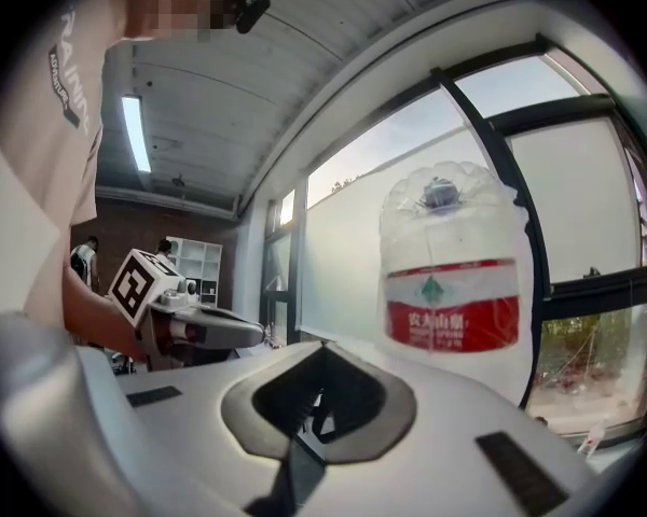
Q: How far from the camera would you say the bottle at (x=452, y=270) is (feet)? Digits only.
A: 0.5
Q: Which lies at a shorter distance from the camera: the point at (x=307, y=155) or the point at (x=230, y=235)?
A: point at (x=307, y=155)
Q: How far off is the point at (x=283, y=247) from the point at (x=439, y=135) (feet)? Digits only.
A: 6.6
